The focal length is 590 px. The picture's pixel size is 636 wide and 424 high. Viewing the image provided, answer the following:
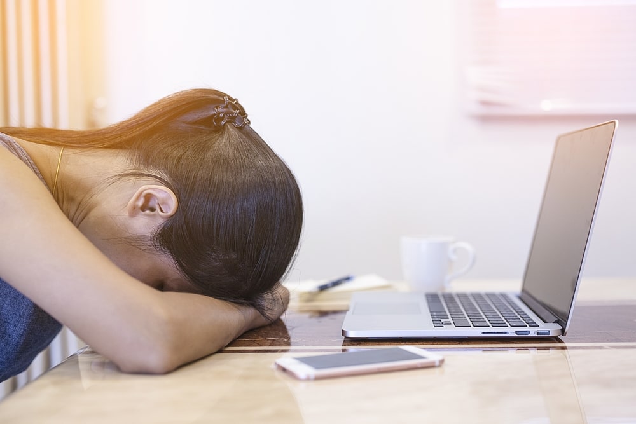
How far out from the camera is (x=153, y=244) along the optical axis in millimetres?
752

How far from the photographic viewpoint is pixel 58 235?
1.93ft

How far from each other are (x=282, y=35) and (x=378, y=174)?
1.52 ft

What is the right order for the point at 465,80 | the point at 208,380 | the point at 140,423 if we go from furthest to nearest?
the point at 465,80 → the point at 208,380 → the point at 140,423

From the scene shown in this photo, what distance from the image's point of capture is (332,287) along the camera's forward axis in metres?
1.11

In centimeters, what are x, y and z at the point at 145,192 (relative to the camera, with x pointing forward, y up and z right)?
(74, 2, -22)

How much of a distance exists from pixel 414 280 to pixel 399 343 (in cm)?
47

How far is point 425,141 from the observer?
160 centimetres

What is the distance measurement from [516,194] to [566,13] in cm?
49

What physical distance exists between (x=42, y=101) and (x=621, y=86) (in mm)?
1554

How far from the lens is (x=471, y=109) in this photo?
156 cm

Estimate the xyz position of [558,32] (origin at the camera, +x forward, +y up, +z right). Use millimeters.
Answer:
(1539, 470, 629)

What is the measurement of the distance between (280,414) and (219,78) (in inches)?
51.6

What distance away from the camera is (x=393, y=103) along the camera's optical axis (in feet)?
5.26

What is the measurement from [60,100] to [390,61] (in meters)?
0.91

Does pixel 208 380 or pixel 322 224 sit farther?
pixel 322 224

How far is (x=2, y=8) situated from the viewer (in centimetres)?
162

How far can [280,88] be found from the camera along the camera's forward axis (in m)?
1.62

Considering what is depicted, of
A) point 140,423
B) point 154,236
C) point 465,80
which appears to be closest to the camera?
point 140,423

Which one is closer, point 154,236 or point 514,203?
point 154,236

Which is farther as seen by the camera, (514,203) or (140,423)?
(514,203)

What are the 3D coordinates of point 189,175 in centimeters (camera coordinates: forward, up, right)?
(76, 5, -17)

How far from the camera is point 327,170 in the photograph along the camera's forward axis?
5.32 ft
